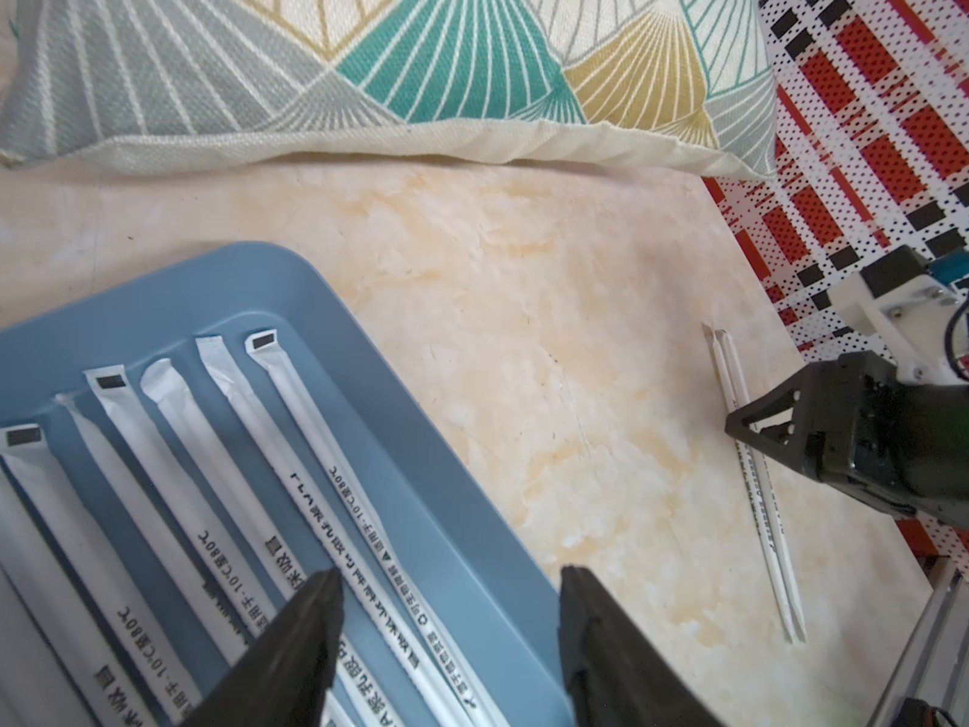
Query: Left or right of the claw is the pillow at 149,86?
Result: From what I can see, left.
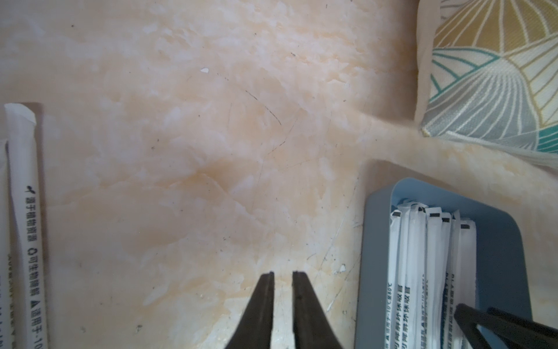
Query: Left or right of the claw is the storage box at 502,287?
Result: From what I can see, right.
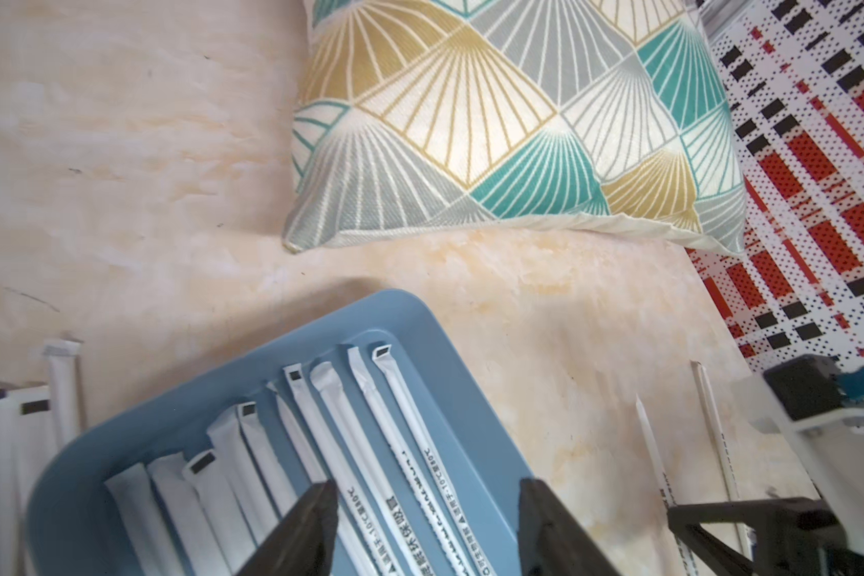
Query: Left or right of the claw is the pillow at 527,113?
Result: From what I can see, right.
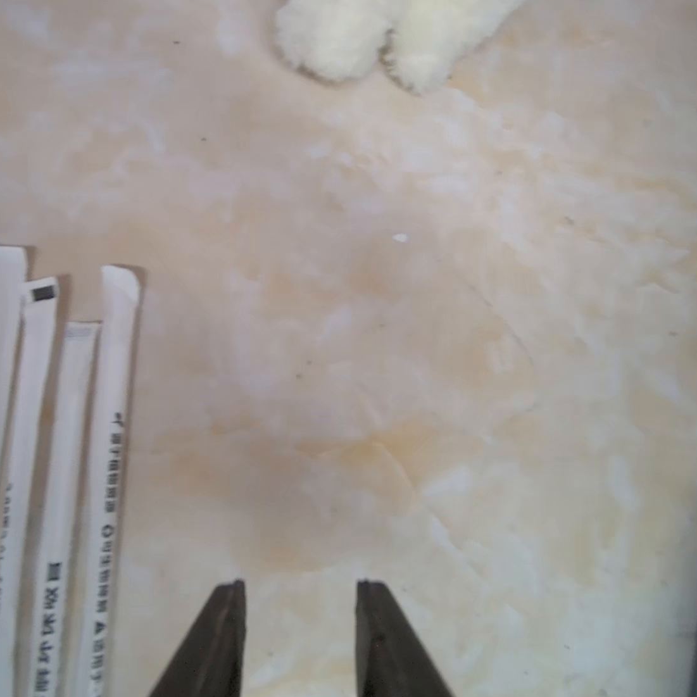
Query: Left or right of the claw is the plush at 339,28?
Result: From what I can see, right.
